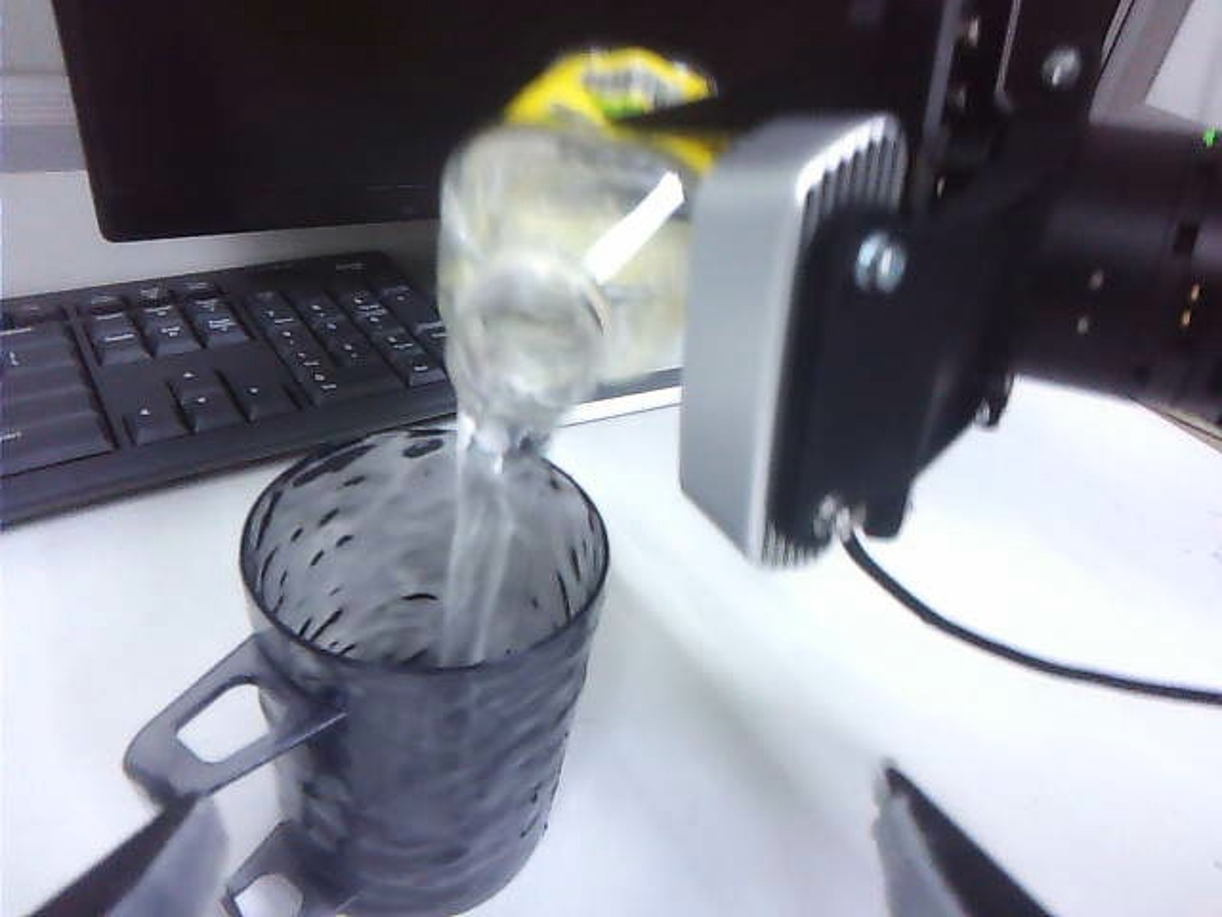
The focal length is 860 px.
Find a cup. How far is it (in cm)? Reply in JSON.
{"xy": [417, 772], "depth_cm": 17.5}
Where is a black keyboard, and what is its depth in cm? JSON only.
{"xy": [146, 383], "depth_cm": 32.6}
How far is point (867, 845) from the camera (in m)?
0.249
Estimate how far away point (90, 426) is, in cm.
30.3
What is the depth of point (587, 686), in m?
0.278
